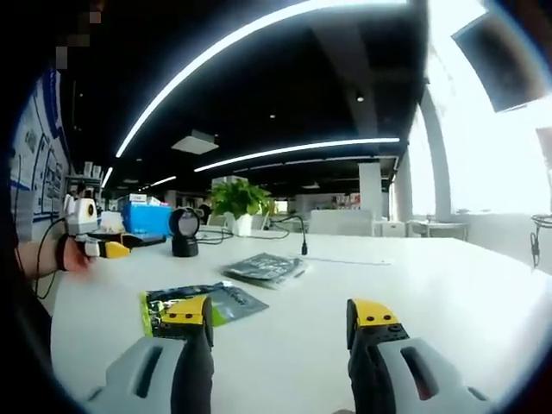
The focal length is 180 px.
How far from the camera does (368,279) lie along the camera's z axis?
0.309 m

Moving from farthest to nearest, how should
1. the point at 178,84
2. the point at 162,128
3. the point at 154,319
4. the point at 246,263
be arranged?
the point at 162,128
the point at 178,84
the point at 246,263
the point at 154,319

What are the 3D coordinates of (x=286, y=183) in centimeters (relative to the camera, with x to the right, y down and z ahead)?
(-1.5, -88.2, 546.0)

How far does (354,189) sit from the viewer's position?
523.3 centimetres

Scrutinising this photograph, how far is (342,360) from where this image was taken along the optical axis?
110mm

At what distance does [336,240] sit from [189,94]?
10.272 ft

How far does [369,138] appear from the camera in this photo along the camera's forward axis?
11.474 ft

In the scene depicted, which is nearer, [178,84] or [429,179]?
[178,84]

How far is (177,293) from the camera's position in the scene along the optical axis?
8.30 inches

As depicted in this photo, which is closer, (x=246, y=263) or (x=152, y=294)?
(x=152, y=294)

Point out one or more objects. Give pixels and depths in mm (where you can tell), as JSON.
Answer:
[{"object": "white table", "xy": [448, 292]}, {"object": "black round-headed scanner", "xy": [184, 234], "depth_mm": 434}, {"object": "green-edged dark flat packet", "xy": [233, 300], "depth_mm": 220}, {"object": "grey flat packet", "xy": [265, 267], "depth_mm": 354}]

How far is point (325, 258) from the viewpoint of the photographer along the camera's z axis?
0.490 metres

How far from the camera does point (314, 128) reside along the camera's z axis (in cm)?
350.8

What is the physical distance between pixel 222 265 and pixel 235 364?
31.3 cm

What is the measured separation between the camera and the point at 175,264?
35.8 cm

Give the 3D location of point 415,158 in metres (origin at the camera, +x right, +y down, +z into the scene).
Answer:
(2.582, -1.098, 2.918)

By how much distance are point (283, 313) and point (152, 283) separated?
0.749 ft

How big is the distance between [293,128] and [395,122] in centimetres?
213.1
